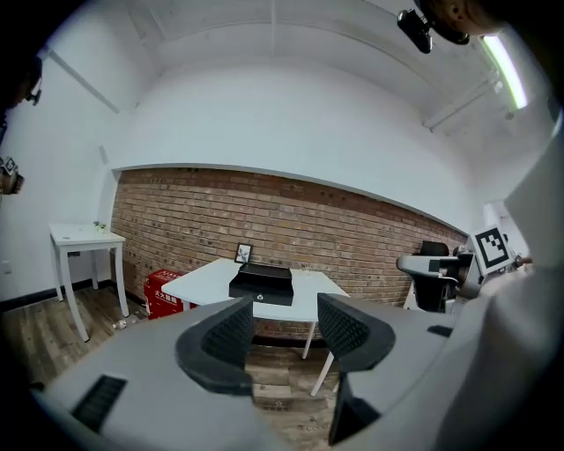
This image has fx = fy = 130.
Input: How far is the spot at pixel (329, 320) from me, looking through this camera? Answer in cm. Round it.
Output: 9 cm
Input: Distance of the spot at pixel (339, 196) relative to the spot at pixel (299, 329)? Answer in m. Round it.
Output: 1.16 m
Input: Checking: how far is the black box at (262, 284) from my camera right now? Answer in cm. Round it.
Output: 57 cm
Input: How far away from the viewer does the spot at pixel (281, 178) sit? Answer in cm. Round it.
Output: 100 cm
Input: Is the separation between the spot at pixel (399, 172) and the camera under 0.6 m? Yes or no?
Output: no
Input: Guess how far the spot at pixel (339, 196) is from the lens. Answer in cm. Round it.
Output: 103 cm
